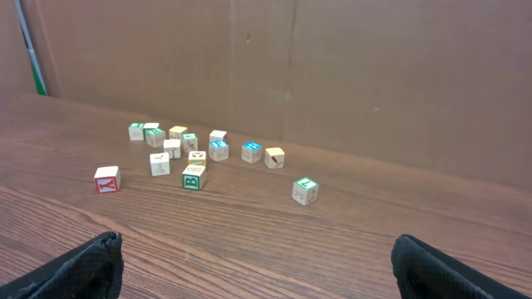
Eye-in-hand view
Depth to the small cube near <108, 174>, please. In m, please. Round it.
0.42
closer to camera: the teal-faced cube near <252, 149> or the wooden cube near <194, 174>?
wooden cube
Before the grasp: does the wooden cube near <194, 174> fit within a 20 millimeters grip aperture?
no
